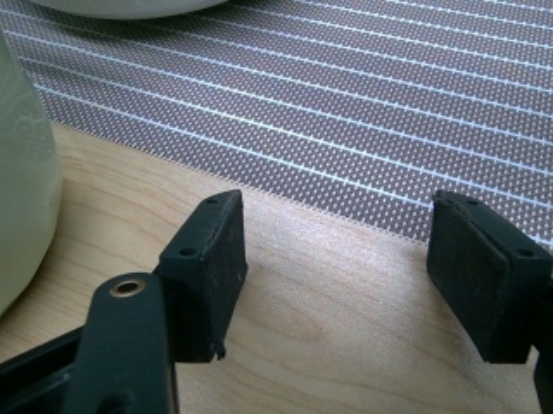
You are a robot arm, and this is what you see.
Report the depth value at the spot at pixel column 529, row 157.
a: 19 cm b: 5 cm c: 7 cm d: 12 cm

d

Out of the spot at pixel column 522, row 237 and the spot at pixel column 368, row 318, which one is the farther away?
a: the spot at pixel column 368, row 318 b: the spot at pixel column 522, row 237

a

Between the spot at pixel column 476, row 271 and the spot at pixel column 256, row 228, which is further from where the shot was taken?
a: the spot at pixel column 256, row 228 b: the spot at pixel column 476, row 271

a

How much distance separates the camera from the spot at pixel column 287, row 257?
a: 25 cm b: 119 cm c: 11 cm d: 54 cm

c

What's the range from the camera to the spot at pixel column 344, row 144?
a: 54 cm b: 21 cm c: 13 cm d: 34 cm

c

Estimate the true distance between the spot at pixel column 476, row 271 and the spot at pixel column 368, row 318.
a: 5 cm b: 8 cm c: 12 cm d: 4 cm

d

